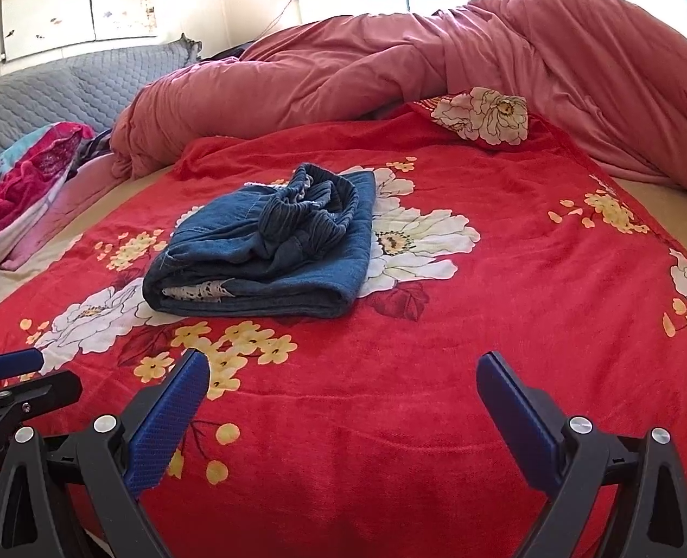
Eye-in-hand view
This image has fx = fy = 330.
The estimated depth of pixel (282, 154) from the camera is 22.5 inches.
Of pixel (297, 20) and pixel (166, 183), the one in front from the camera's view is pixel (166, 183).
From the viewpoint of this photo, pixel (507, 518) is 3.9 inches away.
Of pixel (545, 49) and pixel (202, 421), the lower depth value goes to pixel (202, 421).
